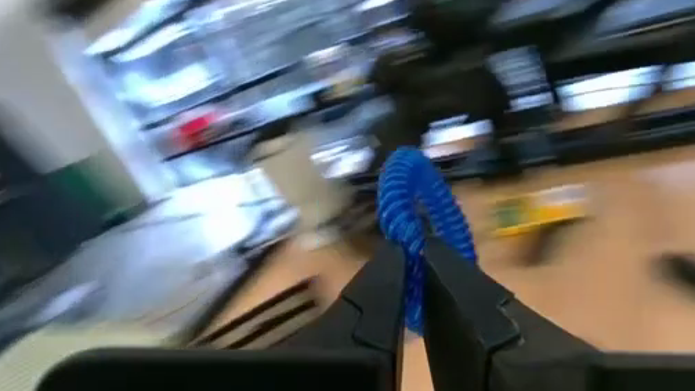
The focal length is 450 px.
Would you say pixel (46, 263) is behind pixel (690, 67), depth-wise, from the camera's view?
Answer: Yes.
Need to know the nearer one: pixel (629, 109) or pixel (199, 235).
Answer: pixel (629, 109)
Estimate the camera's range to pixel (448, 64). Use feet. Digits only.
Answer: 1.6
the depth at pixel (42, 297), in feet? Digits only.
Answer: 11.9
